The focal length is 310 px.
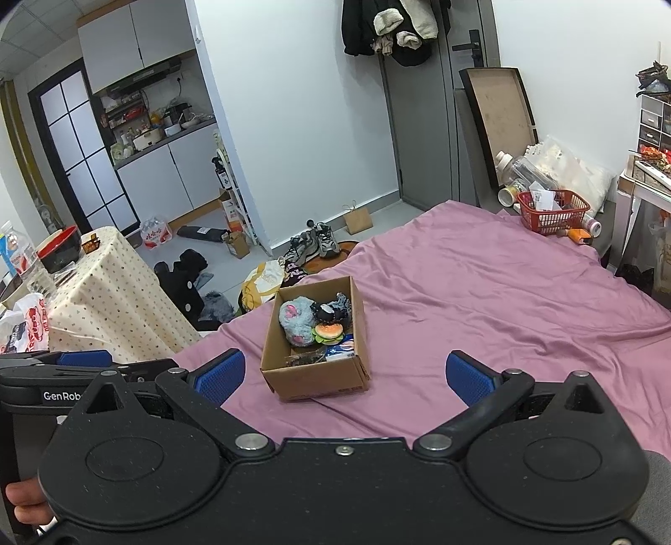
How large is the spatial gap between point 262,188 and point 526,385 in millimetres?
1565

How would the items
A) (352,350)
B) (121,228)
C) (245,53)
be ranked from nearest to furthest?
(352,350), (245,53), (121,228)

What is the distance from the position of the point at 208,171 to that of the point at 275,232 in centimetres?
120.6

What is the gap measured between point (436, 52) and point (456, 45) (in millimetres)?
140

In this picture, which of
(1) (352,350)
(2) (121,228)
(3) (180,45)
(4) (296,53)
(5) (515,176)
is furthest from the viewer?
(2) (121,228)

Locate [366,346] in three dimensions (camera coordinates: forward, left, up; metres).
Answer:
(0.515, -0.036, -0.117)

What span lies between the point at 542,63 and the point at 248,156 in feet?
4.396

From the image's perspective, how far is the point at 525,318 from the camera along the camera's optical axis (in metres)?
0.505

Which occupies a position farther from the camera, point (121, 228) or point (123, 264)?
point (121, 228)

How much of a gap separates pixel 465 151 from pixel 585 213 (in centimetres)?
79.5

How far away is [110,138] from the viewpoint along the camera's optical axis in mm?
2013

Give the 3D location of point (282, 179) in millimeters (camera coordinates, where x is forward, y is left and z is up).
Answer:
(1526, 323, 498)

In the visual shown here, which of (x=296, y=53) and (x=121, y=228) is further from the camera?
(x=121, y=228)

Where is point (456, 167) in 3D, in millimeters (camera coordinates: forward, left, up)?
(1447, -561, 552)

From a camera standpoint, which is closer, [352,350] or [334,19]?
[352,350]

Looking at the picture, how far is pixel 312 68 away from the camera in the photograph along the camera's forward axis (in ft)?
4.268

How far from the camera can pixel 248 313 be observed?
0.702 metres

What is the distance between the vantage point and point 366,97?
152.8 cm

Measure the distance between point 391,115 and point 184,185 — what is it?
172.6cm

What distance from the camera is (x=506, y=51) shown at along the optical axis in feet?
2.783

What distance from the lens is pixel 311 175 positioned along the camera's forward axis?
1601 mm

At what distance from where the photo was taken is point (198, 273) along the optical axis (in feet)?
5.650

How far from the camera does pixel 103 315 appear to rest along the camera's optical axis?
0.577 meters
